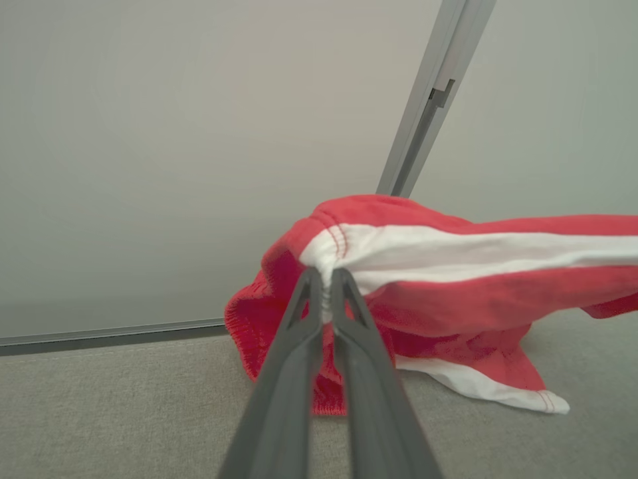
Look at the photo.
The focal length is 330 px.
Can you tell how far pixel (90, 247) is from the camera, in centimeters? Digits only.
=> 42.5
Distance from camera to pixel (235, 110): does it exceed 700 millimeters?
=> No.
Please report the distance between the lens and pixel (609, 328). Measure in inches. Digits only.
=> 12.6
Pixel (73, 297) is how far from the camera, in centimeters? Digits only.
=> 45.8
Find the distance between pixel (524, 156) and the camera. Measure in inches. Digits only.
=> 18.9
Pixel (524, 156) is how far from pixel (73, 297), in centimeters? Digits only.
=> 68.2
